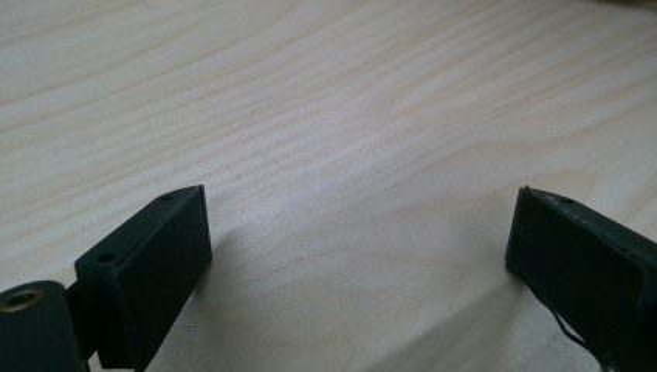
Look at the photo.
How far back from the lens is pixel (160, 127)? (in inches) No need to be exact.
Approximately 5 in.
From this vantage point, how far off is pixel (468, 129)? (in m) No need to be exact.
Depth: 0.12 m.
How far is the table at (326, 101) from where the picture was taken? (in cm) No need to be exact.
Around 13 cm.
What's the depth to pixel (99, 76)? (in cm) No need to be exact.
Estimated at 13 cm.
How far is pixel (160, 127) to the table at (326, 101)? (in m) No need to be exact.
My estimate is 0.06 m.
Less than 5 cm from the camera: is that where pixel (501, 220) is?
no
